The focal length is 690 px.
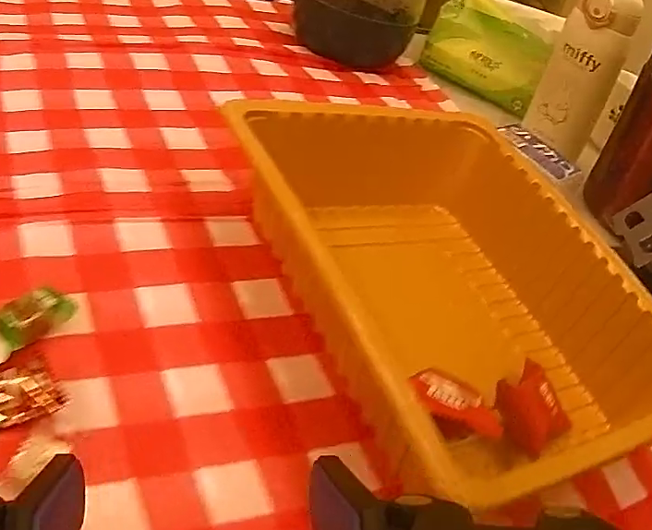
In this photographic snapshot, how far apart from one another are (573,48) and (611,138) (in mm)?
87

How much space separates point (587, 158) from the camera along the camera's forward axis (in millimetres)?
690

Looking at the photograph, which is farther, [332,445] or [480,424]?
[332,445]

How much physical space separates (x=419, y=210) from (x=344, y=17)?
237 mm

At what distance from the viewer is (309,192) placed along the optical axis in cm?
44.5

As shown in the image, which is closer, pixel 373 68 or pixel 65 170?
pixel 65 170

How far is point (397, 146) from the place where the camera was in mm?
464

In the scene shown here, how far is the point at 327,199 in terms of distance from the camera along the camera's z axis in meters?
0.454

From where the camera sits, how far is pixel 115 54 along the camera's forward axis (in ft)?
1.765

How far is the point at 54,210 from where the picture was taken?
0.376m

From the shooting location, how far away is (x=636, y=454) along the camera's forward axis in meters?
0.378

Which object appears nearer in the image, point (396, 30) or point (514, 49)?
point (396, 30)

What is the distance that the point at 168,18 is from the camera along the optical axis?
0.641 metres

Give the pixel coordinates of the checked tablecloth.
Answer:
(31,106)

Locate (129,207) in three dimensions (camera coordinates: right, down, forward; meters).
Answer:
(-0.116, -0.035, 0.399)

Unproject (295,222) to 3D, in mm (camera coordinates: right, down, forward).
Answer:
(-15, -21, 329)

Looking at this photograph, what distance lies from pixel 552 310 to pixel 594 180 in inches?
8.78

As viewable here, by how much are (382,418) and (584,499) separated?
0.132 meters
